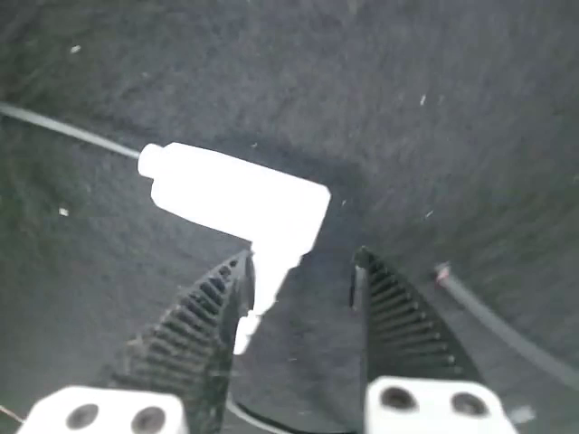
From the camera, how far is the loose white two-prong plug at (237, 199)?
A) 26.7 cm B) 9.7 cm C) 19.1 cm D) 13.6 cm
D)

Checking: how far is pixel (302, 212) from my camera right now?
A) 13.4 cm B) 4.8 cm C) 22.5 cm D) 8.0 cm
A)

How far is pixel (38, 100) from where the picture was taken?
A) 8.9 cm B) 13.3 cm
B)

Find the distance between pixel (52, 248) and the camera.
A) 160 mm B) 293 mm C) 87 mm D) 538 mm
A)

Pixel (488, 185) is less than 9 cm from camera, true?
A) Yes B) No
B)

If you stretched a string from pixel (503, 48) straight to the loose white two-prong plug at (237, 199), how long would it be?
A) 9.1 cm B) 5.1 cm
A)

